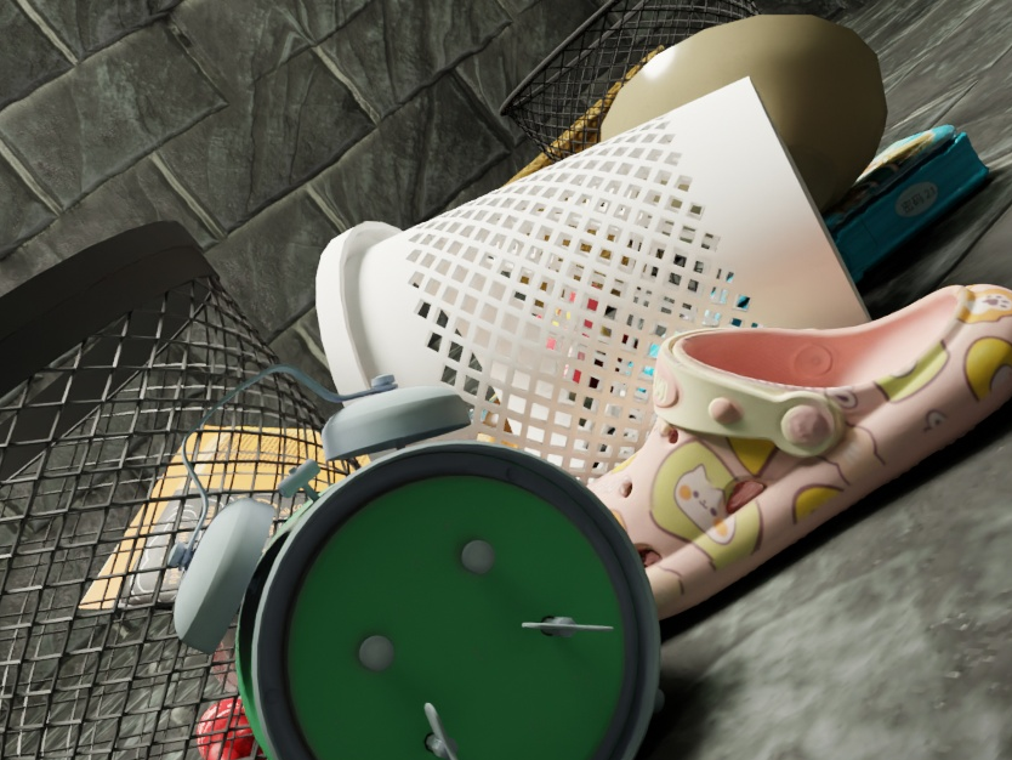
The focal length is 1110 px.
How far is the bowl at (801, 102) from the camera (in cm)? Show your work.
Edge pixels: (627, 83), (872, 160)
Physical size ~ 13.6 cm
Size in pixels = sqrt((872 - 627)**2 + (160 - 83)**2) = 257 px
Distance from the camera = focal length * physical size / size in pixels = 1110 * 13.6 / 257 = 58.7 cm
